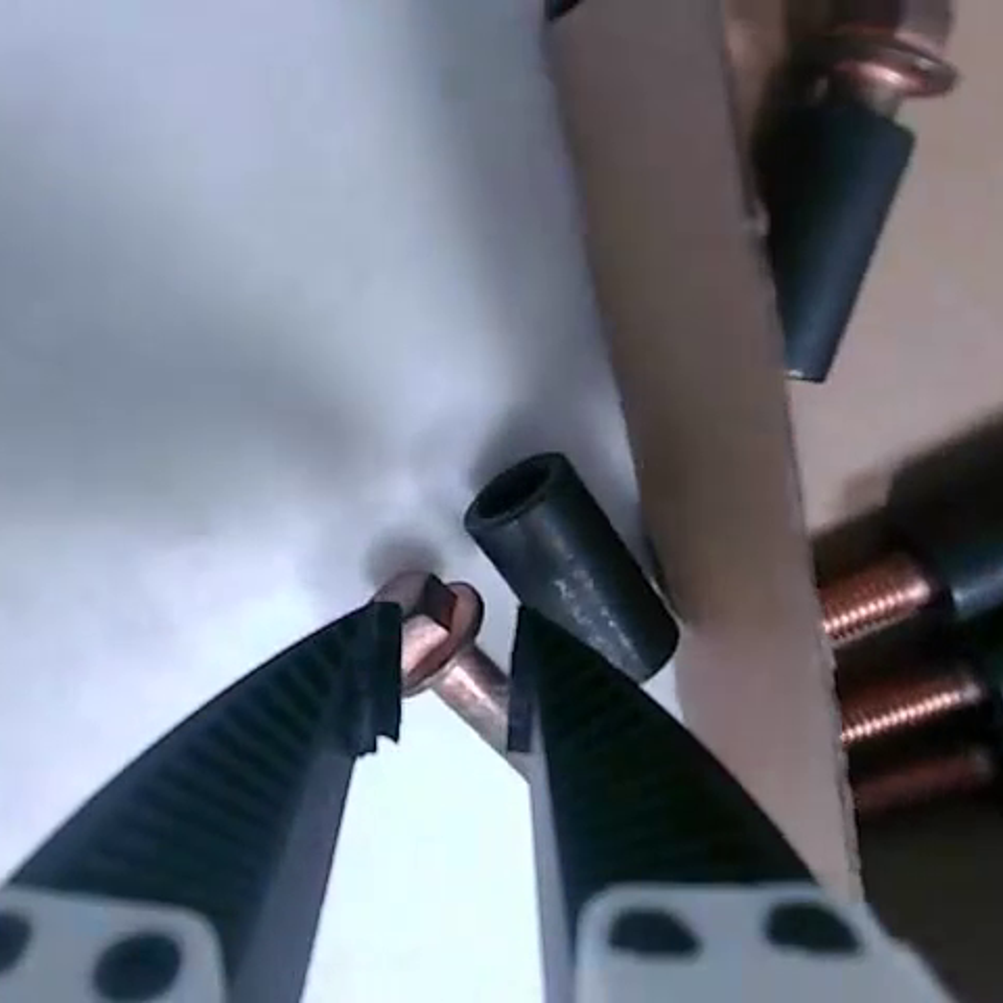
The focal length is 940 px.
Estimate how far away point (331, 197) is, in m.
0.128
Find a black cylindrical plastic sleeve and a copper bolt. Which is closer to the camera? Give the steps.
Black cylindrical plastic sleeve: at (535, 521), depth ≈ 14.0 cm
Copper bolt: at (880, 596), depth ≈ 16.4 cm
Comparison: 14.0 < 16.4
Closer to the camera: black cylindrical plastic sleeve
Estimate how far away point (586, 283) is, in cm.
14.3
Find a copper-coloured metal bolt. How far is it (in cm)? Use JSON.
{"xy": [444, 659], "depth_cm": 14.4}
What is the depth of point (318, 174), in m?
0.127
